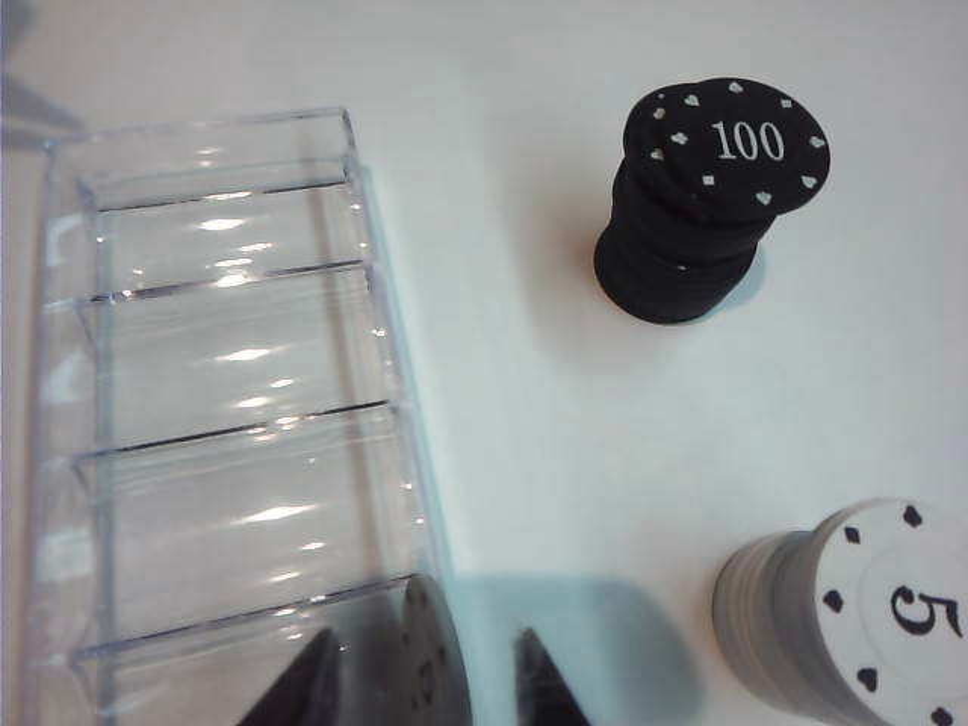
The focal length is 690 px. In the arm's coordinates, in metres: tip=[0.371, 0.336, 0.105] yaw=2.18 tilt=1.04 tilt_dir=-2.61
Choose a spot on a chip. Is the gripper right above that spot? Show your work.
Chip: at (431, 666)
Where the gripper would land: (419, 648)
Error right in the image ≈ 0.002 m
Error up in the image ≈ -0.003 m
Image right, in the arm's axes = (cos(yaw), sin(yaw)) = (cos(2.18), sin(2.18)) = (-0.572, 0.820)
Image up, in the arm's axes = (-sin(yaw), cos(yaw)) = (-0.820, -0.572)
Move = error right * image right + error up * image up = 0.002 * (-0.572, 0.820) + (-0.003) * (-0.820, -0.572) = (0.001, 0.003) m
Target = tip + move = (0.371, 0.336) + (0.001, 0.003) = (0.372, 0.339) m
Length of the move = sqrt(0.001^2 + 0.003^2) = 0.003 m
Lined up (within 0.02 m)? 0.003 < 0.02, so yes
